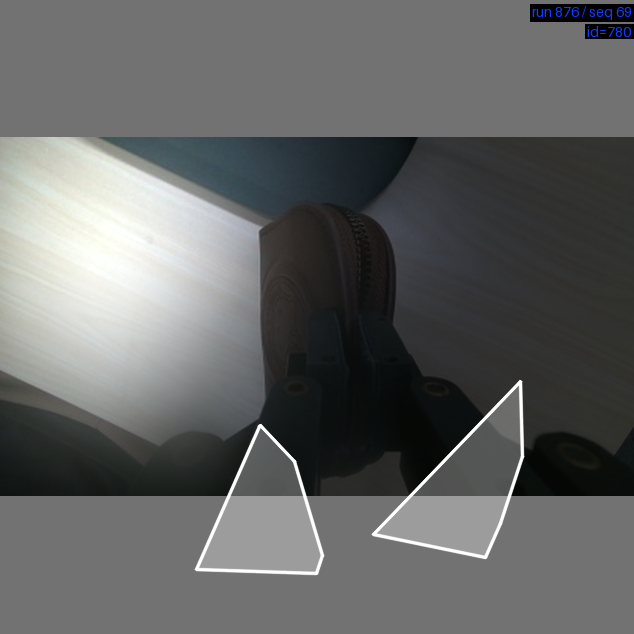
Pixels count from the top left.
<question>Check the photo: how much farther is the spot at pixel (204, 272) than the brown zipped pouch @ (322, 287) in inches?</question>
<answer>roughly 4.5 inches</answer>
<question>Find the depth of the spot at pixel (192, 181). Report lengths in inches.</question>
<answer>roughly 9.2 inches</answer>
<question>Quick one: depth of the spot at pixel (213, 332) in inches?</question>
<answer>roughly 9.8 inches</answer>
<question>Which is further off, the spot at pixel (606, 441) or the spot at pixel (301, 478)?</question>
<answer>the spot at pixel (606, 441)</answer>
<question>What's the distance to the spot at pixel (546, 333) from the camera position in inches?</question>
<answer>roughly 9.5 inches</answer>
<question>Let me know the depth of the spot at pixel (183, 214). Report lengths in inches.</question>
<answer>roughly 9.4 inches</answer>
